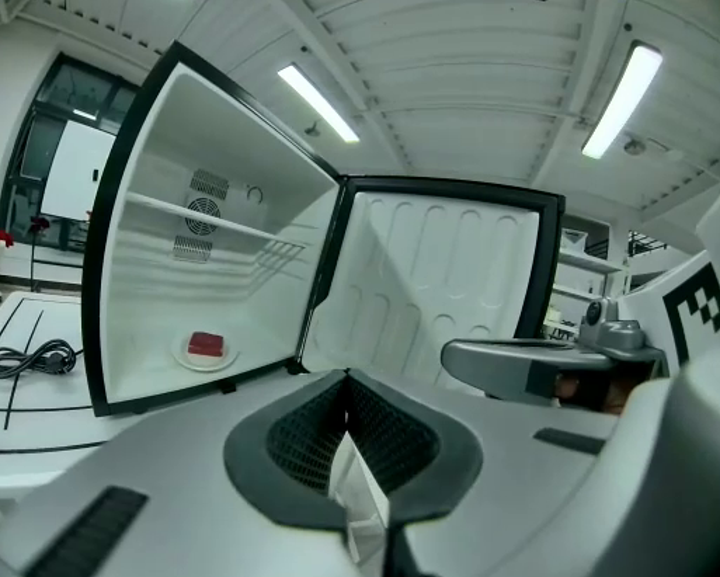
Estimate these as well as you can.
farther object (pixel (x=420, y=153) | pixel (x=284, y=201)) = pixel (x=420, y=153)
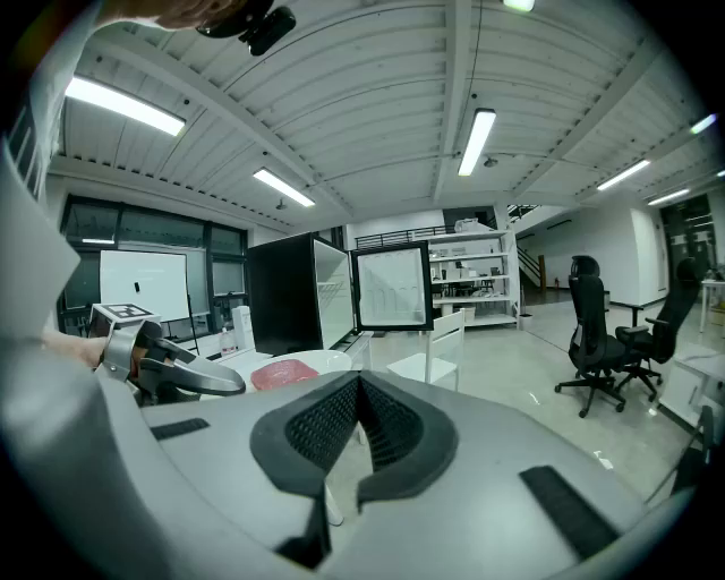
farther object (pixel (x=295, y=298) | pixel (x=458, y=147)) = pixel (x=458, y=147)
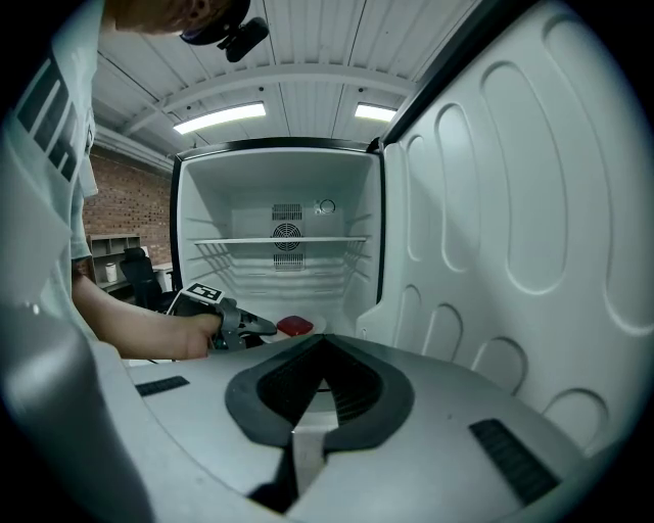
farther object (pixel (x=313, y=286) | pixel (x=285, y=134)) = pixel (x=285, y=134)
